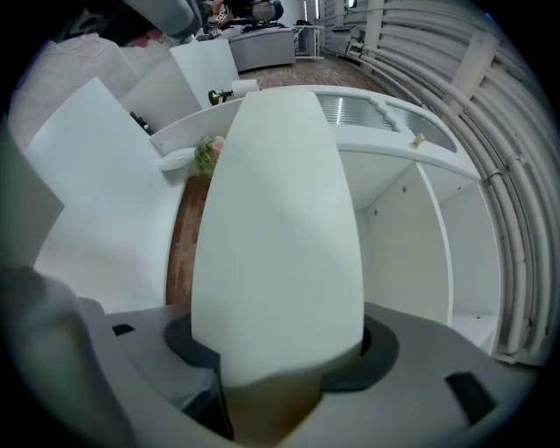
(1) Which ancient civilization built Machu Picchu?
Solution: The Inca
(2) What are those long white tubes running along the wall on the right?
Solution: They look like pipes painted white.
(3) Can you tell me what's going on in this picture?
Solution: A gripper holds a pale, flat panel in front of white open shelving, with a cluttered room and pipes along the wall beyond.
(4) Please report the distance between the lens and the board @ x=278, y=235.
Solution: That's 59 mm.
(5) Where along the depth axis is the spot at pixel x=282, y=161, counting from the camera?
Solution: The spot at pixel x=282, y=161 sits about 72 mm away.
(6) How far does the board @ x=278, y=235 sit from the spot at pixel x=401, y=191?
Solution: They're about 309 mm apart.
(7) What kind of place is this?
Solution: An indoor room
